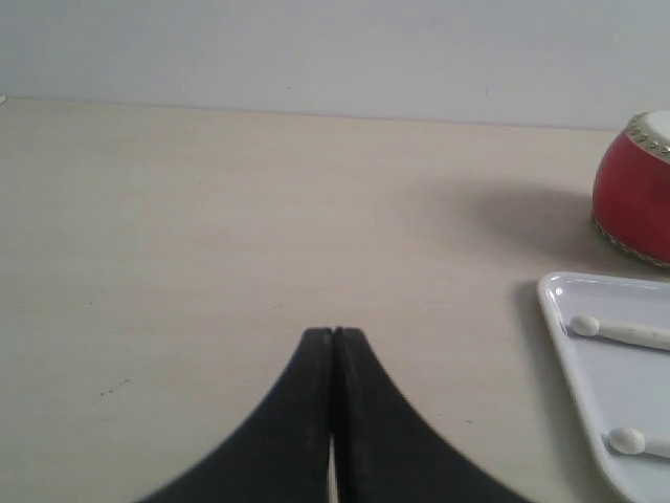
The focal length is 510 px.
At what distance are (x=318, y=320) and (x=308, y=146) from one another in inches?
10.97

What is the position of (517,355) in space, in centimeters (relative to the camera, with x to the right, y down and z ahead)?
(12.7, 8.8, 35.7)

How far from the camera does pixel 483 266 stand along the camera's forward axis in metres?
0.434

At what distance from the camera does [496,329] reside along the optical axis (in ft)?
1.233

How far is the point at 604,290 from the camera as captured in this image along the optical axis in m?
0.411

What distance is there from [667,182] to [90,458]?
442 mm

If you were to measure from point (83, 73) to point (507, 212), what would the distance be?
52.4 centimetres

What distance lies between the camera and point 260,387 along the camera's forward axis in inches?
12.63

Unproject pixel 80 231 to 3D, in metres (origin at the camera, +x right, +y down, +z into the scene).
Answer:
(-0.213, 0.003, 0.438)

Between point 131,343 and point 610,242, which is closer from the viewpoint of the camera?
point 131,343

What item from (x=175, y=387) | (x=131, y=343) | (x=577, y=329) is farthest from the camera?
(x=577, y=329)

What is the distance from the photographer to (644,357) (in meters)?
0.361

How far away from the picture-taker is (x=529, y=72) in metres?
0.645

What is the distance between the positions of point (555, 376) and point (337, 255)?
185mm

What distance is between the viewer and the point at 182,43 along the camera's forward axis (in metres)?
0.618

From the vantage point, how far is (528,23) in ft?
2.002

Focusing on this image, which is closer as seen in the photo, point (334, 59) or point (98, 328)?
point (98, 328)

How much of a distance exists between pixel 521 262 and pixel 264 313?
22.5 centimetres

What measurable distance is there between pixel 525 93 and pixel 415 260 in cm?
34.8

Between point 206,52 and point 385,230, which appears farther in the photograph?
point 206,52

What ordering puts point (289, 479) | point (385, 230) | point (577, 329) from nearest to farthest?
point (289, 479) < point (577, 329) < point (385, 230)

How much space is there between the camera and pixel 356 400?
0.084 metres

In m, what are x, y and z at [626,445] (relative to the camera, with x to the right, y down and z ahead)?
(0.170, 0.126, 0.301)
